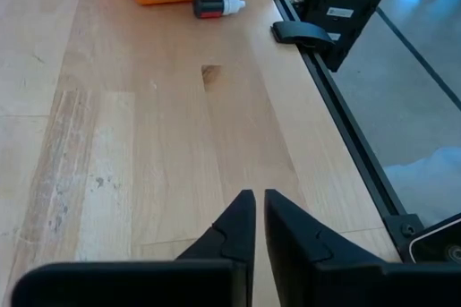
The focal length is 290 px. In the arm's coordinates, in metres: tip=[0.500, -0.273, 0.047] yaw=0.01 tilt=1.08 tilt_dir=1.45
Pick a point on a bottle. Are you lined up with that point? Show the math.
Bottle: pixel (211, 5)
Going straight down, the gripper lands at: (231, 245)
Gap right in the picture ≈ -0.023 m
Gap up in the picture ≈ 0.203 m
Picture right, in the arm's axes = (cos(yaw), sin(yaw)) = (cos(0.01), sin(0.01)) = (1.000, 0.010)
Picture up, in the arm's axes = (-sin(yaw), cos(yaw)) = (-0.010, 1.000)
Move = gap right × picture right + gap up × picture up = -0.023 × (1.000, 0.010) + 0.203 × (-0.010, 1.000) = (-0.025, 0.203) m
New position = tip + move = (0.500, -0.273) + (-0.025, 0.203) = (0.475, -0.070) m
Distance to move = √((-0.025)² + 0.203²) = 0.205 m
Lined up (within 0.02 m)? 0.205 ≥ 0.02, so no
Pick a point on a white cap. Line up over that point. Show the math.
White cap: pixel (234, 3)
Going straight down, the gripper lands at: (231, 245)
Gap right in the picture ≈ -0.002 m
Gap up in the picture ≈ 0.218 m
Picture right, in the arm's axes = (cos(yaw), sin(yaw)) = (cos(0.01), sin(0.01)) = (1.000, 0.010)
Picture up, in the arm's axes = (-sin(yaw), cos(yaw)) = (-0.010, 1.000)
Move = gap right × picture right + gap up × picture up = -0.002 × (1.000, 0.010) + 0.218 × (-0.010, 1.000) = (-0.004, 0.218) m
New position = tip + move = (0.500, -0.273) + (-0.004, 0.218) = (0.496, -0.055) m
Distance to move = √((-0.004)² + 0.218²) = 0.218 m
Lined up to begin with (within 0.02 m)? 0.218 ≥ 0.02, so no
